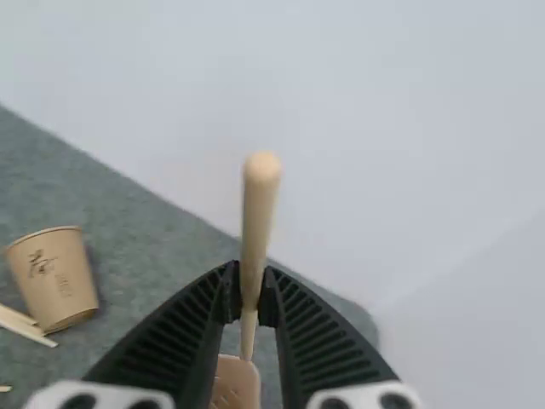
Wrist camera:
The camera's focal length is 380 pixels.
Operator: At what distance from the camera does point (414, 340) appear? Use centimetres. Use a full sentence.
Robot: Point (414, 340) sits 65.5 cm from the camera.
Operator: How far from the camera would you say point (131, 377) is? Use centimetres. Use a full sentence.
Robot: From the viewpoint of this photo, point (131, 377) is 8.1 cm away.
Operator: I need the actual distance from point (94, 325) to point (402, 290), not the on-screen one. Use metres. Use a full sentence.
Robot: The estimated distance from point (402, 290) to point (94, 325) is 0.525 m.
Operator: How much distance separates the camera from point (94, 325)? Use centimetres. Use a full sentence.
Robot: The range from the camera to point (94, 325) is 40.6 cm.
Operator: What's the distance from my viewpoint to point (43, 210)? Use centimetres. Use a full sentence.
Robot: From the lens, point (43, 210) is about 46.6 cm away.
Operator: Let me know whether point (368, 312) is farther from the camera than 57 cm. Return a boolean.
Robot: True
